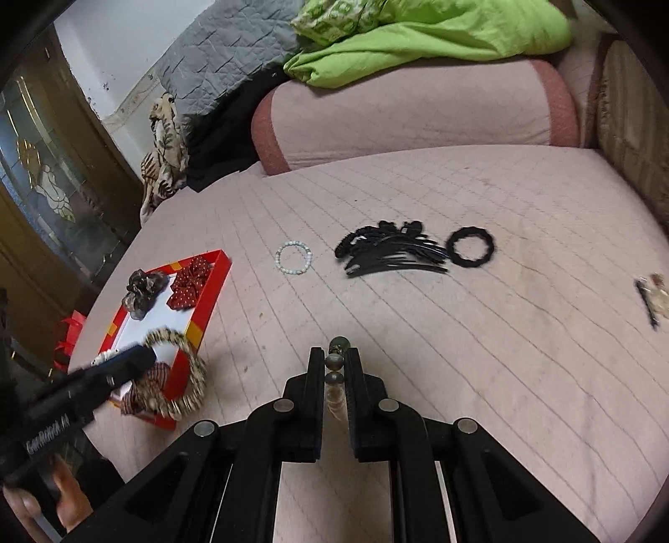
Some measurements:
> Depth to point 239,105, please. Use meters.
0.529 m
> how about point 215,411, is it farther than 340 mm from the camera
no
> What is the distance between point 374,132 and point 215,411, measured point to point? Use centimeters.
54.8 cm
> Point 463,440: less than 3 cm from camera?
no
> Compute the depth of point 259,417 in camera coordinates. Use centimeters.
7.1 cm
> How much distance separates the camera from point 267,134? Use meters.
0.525 m
